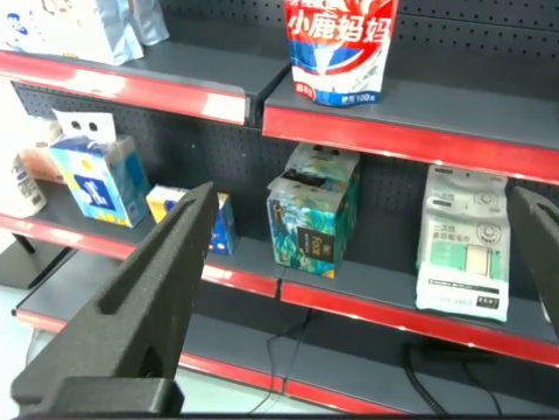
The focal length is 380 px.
is the teal box located at column 100, row 168 thinner than 100 millimetres across
Write 1 for yes and 0 for no.
0
How far into the scene is the teal box located at column 100, row 168, counting from the camera in millimeters?
746 millimetres.
